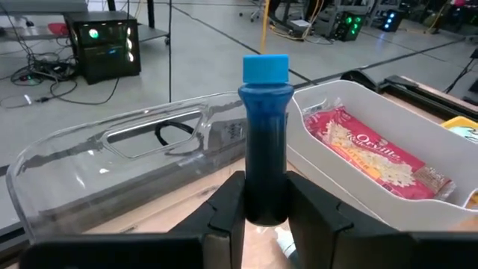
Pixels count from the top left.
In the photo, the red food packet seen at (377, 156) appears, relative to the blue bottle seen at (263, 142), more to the right.
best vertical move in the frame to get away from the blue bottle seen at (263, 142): down
